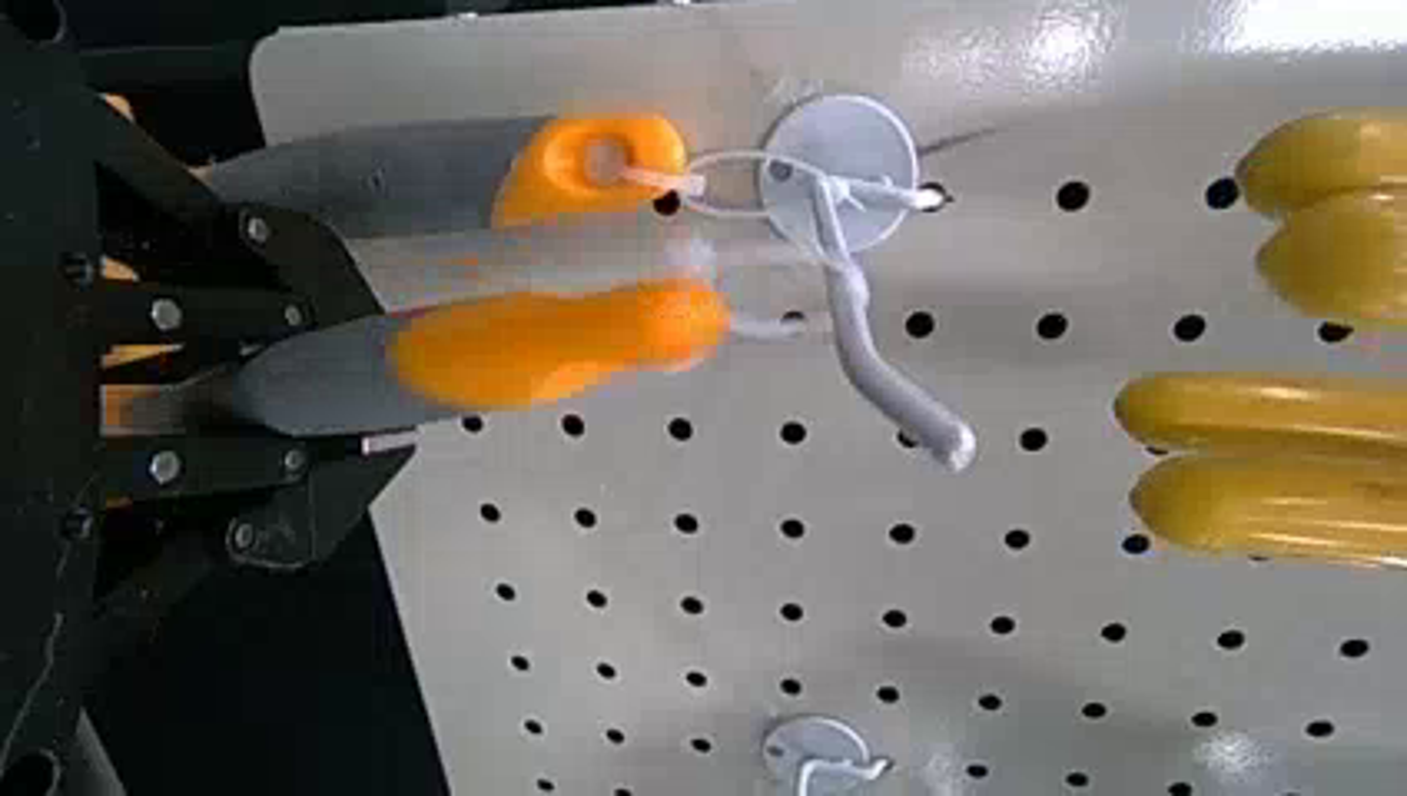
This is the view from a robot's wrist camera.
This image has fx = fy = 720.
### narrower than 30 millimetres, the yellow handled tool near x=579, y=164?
Yes

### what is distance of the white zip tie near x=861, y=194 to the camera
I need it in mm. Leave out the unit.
153

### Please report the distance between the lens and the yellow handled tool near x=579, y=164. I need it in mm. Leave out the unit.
149

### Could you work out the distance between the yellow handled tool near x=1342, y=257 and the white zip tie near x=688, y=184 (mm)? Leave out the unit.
112

